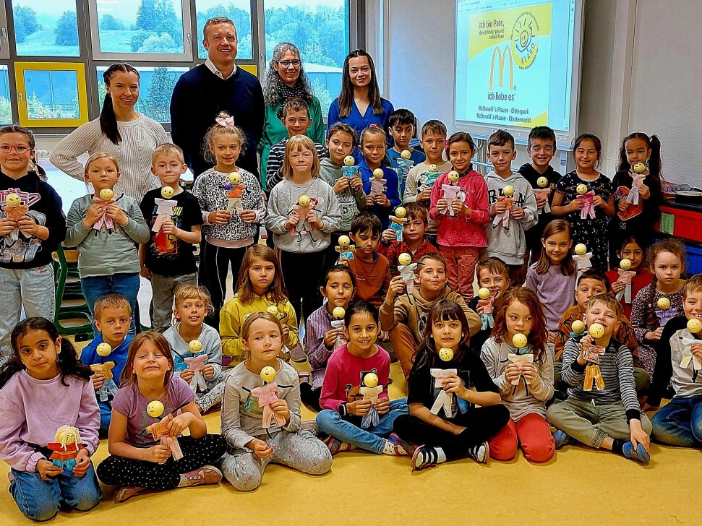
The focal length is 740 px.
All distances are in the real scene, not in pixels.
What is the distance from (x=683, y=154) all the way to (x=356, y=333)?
3417 mm

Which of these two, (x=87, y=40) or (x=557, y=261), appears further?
(x=87, y=40)

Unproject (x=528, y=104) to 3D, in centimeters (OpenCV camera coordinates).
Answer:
(168, -150, 696)

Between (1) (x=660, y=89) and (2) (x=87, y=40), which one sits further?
(2) (x=87, y=40)

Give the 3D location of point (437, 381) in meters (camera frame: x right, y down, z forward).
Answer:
(0.39, 0.54, 3.38)

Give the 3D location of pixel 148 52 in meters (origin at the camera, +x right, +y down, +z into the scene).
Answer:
(-2.54, -2.65, 9.26)

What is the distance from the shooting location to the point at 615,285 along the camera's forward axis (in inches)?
168

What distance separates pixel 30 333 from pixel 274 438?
3.84ft

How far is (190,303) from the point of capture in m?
3.88

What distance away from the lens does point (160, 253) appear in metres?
4.36

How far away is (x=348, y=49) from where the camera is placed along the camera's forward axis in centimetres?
1030

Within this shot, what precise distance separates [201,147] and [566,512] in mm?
3171

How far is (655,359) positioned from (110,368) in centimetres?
296

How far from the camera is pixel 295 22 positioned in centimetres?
984

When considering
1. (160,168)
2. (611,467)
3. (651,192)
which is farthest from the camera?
(651,192)

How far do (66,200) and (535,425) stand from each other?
6.28 metres

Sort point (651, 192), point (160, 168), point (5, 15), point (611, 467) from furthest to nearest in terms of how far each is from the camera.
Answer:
point (5, 15)
point (651, 192)
point (160, 168)
point (611, 467)

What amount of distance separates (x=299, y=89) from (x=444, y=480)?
9.87 feet

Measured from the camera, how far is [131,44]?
9186mm

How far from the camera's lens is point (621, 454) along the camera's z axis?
3.48 m

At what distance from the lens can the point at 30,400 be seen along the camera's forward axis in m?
3.06

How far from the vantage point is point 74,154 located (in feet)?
14.7

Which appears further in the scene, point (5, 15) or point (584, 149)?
point (5, 15)
